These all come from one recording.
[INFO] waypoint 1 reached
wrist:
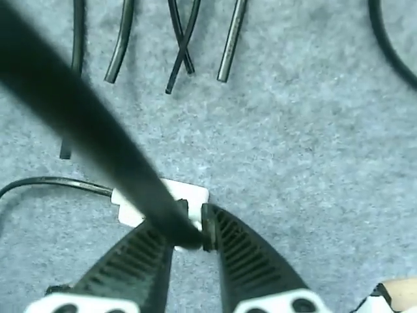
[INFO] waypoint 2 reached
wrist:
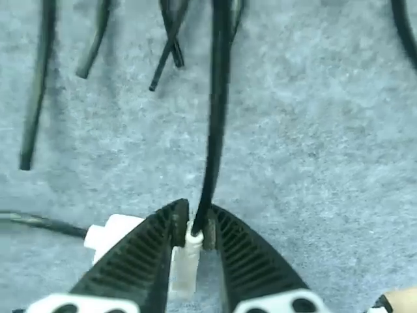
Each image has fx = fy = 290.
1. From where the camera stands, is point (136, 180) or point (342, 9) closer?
Point (342, 9).
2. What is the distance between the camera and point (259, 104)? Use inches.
About 5.5in.
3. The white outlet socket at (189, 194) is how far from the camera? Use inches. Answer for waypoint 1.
About 6.7in.
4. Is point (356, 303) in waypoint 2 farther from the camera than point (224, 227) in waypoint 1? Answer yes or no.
Yes.
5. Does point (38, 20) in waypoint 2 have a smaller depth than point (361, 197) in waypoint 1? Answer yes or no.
Yes.
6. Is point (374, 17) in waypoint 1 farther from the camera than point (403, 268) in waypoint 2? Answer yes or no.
No.
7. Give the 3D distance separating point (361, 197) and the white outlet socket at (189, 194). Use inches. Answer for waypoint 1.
About 3.9in.
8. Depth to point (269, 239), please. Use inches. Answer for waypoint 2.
About 6.5in.
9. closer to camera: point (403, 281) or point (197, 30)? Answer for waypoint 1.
Point (197, 30).
